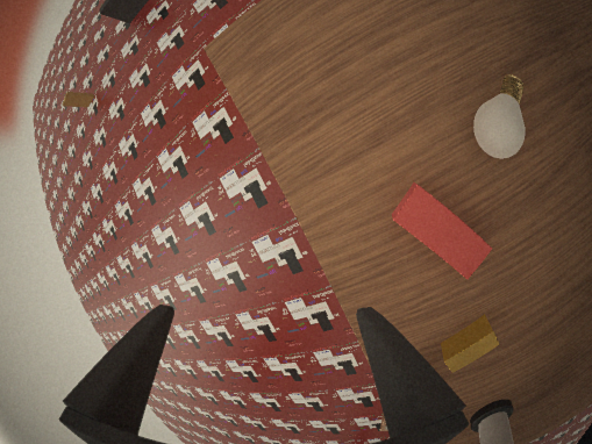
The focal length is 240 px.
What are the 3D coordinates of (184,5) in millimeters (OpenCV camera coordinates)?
(-686, -1414, 1020)

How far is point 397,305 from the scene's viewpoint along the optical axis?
0.286 m

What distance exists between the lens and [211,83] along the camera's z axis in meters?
1.109

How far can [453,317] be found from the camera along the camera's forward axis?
10.38 inches

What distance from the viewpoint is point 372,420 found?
4.312 feet

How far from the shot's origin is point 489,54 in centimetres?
17.3

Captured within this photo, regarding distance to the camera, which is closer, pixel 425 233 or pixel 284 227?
pixel 425 233

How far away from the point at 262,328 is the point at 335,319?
46.6cm

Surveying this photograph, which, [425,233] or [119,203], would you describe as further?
[119,203]

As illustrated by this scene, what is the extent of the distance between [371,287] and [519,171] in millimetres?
233

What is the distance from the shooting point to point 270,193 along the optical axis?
1157mm

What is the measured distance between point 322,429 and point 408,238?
6.827ft

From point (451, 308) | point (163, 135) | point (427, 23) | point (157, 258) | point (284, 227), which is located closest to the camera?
point (427, 23)

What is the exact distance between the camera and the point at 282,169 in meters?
0.293

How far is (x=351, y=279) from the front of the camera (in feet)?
0.977

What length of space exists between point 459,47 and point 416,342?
373mm

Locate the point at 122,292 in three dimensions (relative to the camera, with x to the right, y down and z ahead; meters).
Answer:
(-1.696, 0.749, 1.944)
